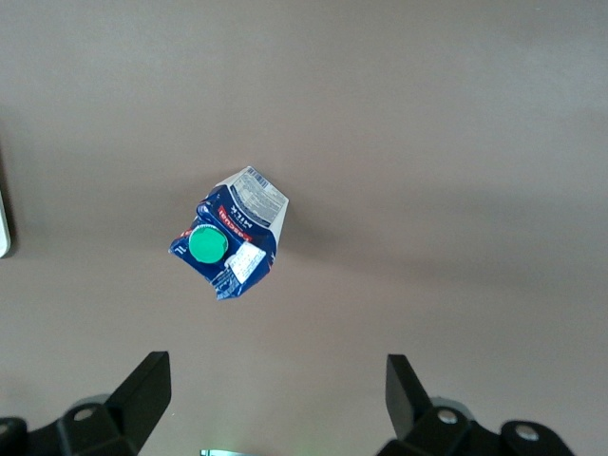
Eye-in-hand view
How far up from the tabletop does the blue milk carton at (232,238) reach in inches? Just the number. 7.7
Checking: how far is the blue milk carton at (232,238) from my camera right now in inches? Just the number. 12.3
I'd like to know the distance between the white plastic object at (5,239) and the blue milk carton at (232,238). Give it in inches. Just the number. 16.9
